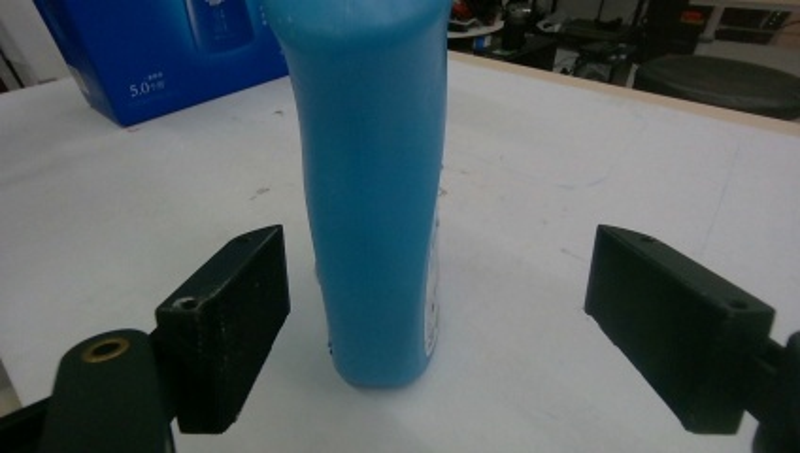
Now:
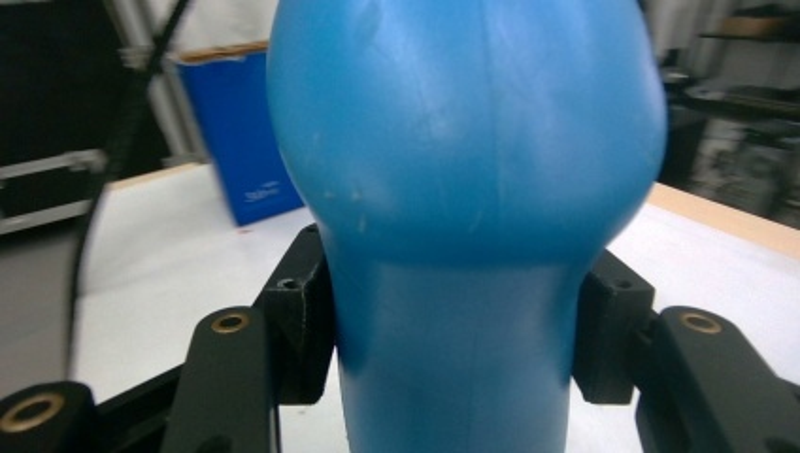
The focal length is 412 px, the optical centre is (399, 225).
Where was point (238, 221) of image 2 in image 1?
[122, 123]
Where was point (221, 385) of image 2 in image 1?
on the gripper
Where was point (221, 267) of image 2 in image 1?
[117, 160]
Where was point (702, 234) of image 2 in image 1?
[560, 89]
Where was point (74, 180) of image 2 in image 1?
out of view
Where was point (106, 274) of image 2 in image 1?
out of view
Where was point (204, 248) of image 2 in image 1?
[89, 148]
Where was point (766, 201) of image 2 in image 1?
hidden
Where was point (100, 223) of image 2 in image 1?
out of view
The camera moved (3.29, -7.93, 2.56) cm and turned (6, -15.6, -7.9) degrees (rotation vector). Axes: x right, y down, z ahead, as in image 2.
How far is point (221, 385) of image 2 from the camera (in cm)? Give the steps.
Same point in image 1: it moves with the camera, so can't triangulate
Estimated depth ≈ 5.3 cm
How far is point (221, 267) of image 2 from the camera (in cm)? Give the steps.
Same point in image 1: (117, 160)
Lens distortion: small
Corrected for the turn = (117, 160) rotated by (-6, 15.6, 7.9) degrees = (268, 183)
Shift in y = 183 - 267 = -84 px
Pixels from centre = 183 - 225 = -42 px
Depth = (focal length × move down - pixels from centre × move ahead) / shift = (412 × (-7.93) - (-42) × 2.56) / (-84) = (-3267.16 - (-107.52)) / (-84) = -3159.64 / (-84) = 37.6 cm
